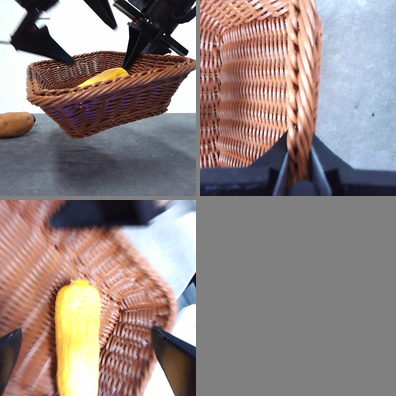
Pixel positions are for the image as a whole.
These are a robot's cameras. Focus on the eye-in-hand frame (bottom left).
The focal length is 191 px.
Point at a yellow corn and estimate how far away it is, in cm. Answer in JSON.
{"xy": [77, 336], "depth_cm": 19.3}
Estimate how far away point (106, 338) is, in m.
0.24
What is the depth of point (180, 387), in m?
0.07
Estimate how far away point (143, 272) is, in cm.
21.7
